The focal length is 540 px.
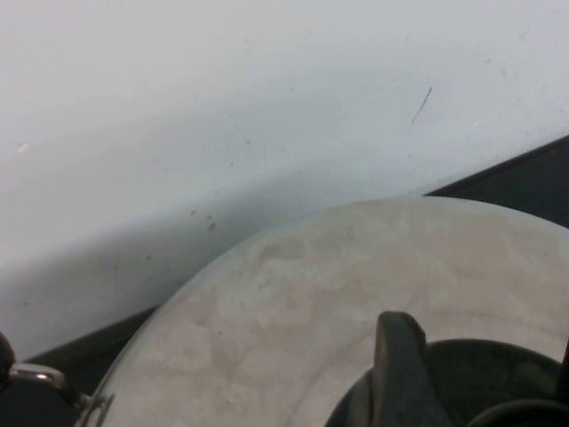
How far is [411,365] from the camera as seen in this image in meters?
0.089

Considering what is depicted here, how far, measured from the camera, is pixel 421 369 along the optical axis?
0.087m

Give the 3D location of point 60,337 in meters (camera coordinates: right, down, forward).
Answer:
(-0.146, 0.078, 0.359)

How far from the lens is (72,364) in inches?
13.15

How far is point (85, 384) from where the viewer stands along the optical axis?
1.067 ft

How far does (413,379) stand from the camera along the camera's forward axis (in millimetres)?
84

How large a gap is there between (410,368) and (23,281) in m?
0.282

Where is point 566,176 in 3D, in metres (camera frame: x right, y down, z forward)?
(0.231, -0.036, 0.438)

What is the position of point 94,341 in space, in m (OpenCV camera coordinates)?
(-0.119, 0.077, 0.345)

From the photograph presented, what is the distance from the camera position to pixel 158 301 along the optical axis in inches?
15.15

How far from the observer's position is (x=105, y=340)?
13.59 inches

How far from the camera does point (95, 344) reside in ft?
1.125

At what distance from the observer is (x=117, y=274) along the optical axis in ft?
1.135
